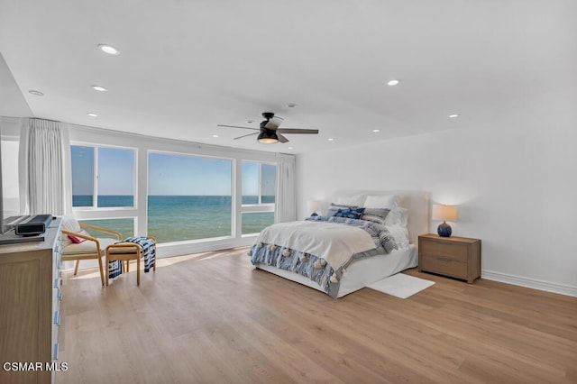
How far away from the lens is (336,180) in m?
6.24

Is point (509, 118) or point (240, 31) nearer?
point (240, 31)

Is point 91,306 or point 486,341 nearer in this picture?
point 486,341

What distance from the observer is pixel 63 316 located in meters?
2.76

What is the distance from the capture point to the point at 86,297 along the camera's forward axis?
3264mm

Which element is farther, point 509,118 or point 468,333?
point 509,118

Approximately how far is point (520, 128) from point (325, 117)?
109 inches

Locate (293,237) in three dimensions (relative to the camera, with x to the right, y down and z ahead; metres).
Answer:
(0.07, 0.69, 4.06)

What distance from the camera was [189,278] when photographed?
3988 mm

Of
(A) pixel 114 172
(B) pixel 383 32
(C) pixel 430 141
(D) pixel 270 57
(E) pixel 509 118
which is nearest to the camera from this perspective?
(B) pixel 383 32

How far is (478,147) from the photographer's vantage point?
4164 millimetres

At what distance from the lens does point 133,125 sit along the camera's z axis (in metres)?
4.28

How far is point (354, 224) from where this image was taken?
14.4ft

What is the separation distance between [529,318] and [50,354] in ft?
13.2

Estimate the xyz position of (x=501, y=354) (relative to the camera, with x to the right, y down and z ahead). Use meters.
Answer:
(1.71, 1.30, 2.15)

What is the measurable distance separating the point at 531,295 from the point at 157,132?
607 centimetres

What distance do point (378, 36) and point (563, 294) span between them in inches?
162

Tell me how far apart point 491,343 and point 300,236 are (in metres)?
2.37

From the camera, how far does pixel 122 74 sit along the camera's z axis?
95.3 inches

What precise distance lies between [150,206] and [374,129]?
477 inches

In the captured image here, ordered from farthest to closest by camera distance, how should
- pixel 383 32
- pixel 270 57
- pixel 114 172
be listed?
pixel 114 172 > pixel 270 57 > pixel 383 32

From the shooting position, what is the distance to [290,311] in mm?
2963

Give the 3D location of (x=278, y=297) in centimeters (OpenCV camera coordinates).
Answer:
(-13, 132, 337)
